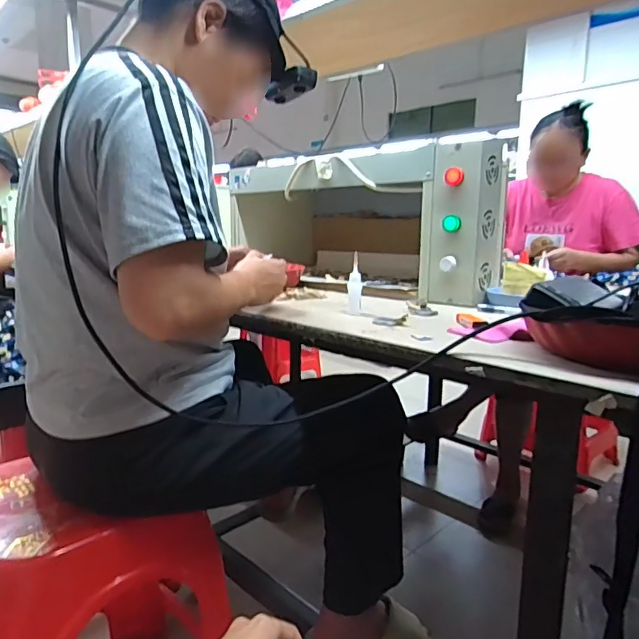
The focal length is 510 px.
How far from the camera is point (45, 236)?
1.886ft

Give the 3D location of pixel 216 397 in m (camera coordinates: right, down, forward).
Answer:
(-0.136, 0.103, 0.674)

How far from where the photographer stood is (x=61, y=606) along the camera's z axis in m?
0.61

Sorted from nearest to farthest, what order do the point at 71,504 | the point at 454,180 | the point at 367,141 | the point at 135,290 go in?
the point at 135,290 < the point at 71,504 < the point at 454,180 < the point at 367,141

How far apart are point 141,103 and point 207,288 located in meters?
0.20

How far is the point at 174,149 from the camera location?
1.727ft

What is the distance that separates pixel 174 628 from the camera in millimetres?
1079

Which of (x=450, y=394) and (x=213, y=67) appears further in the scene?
(x=450, y=394)

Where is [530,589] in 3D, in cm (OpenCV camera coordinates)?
(25.9, 33.1, 63.6)

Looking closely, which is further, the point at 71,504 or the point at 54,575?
the point at 71,504

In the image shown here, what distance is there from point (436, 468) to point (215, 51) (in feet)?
5.52

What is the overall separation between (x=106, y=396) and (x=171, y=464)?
0.12m

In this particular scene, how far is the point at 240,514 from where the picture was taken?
1.31 meters

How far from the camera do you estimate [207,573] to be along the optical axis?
0.75m

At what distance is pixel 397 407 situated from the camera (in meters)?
0.87

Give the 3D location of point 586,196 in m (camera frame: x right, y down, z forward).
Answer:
(0.938, -0.432, 1.806)

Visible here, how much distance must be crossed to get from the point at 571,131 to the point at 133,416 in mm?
1780

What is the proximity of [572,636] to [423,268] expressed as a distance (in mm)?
609

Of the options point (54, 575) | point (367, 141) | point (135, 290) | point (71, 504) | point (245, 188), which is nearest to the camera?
point (135, 290)

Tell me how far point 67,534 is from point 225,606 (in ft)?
0.87

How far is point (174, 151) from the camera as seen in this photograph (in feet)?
1.72

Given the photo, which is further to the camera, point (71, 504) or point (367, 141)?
point (367, 141)

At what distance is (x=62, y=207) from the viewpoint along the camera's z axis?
1.805 ft
